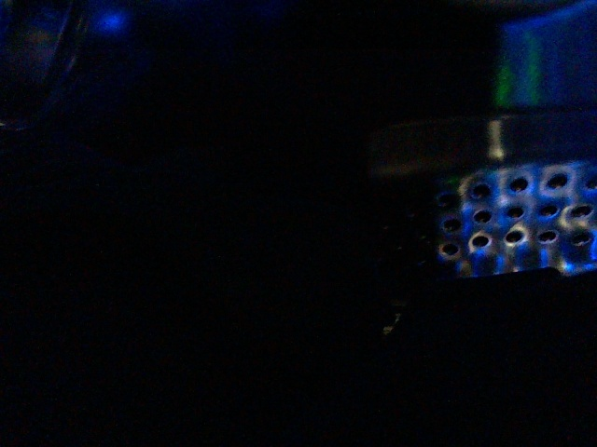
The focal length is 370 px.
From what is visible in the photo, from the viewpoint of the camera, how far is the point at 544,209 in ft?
0.619

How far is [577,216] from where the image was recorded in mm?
185

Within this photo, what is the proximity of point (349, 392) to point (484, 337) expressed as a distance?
26 millimetres

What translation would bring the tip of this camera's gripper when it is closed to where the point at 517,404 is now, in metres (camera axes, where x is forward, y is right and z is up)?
(-0.045, 0.024, -0.009)

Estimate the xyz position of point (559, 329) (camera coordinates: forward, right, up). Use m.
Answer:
(0.063, 0.044, -0.017)

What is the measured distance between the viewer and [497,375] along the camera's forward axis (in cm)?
6.0

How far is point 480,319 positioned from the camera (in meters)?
0.067

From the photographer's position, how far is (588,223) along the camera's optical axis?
0.607ft

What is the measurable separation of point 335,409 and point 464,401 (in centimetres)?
2.1

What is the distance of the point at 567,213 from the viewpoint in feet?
0.608

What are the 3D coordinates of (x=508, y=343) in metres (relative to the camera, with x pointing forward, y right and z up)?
(0.064, 0.036, -0.020)

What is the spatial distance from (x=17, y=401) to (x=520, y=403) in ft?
0.261

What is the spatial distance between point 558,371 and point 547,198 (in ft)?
0.497

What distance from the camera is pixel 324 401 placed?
0.210ft

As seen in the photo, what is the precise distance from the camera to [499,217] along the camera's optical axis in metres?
0.194

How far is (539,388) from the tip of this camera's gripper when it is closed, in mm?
52

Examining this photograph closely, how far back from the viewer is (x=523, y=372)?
0.194 feet

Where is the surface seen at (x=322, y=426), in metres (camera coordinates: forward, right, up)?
(0.061, 0.004, -0.032)

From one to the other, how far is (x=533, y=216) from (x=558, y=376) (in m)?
0.155
